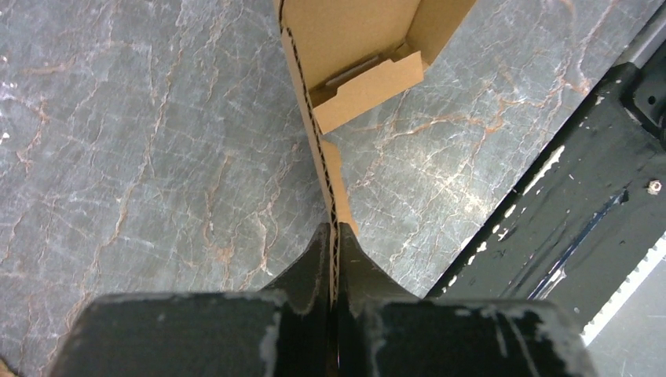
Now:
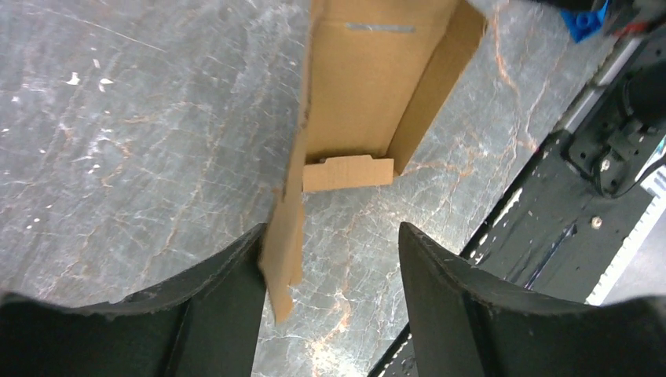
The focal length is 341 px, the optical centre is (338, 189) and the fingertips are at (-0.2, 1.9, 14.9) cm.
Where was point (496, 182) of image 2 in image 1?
[532, 139]
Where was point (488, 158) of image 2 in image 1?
[524, 107]
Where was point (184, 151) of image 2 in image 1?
[121, 112]
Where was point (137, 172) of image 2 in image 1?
[62, 142]
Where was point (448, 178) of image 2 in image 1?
[470, 136]
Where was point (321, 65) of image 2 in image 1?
out of view
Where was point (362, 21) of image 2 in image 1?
out of view
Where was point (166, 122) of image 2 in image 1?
[90, 71]
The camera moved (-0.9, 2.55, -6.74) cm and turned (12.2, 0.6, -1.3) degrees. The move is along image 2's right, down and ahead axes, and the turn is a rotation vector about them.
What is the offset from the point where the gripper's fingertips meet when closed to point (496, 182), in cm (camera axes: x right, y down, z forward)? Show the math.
Match in image 1: (532, 139)
Lens distortion: small
Corrected for the turn = (532, 139) rotated by (-12.2, -0.6, 1.3) degrees = (526, 216)
Parallax in y = 216 - 182 = 34 px
Pixels from centre = 216 - 189 = 27 px
Depth = (focal length × move down - pixels from centre × move ahead) / parallax = (341 × 2.55 - 27 × (-6.74)) / 34 = (869.55 - (-181.98)) / 34 = 1051.53 / 34 = 30.9 cm
Right of the camera ≈ 14.5 cm
Down from the camera ≈ -0.6 cm
From the fingertips = (right, down, depth) - fingertips = (14.5, -0.6, 30.9) - (-0.2, 1.9, 14.9) = (14.7, -2.5, 16.0) cm
Between the fingers? no
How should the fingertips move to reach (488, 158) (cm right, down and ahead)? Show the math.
Match in image 1: (524, 107)
Lens distortion: small
Corrected for the turn = (524, 107) rotated by (-12.2, -0.6, 1.3) degrees = (516, 185)
Parallax in x = 516 - 488 = 28 px
Pixels from centre = 516 - 338 = 178 px
Depth = (focal length × move right - pixels from centre × move ahead) / parallax = (341 × (-0.9) - 178 × (-6.74)) / 28 = (-306.9 - (-1199.72)) / 28 = 892.82 / 28 = 31.9 cm
Right of the camera = (x - centre x) × depth / focal length = (488 - 338) × 31.9 / 341 = 14.0 cm
Down from the camera = (y - centre y) × depth / focal length = (158 - 189) × 31.9 / 341 = -2.9 cm
From the fingertips = (right, down, depth) - fingertips = (14.0, -2.9, 31.9) - (-0.2, 1.9, 14.9) = (14.2, -4.8, 17.0) cm
Between the fingers? no
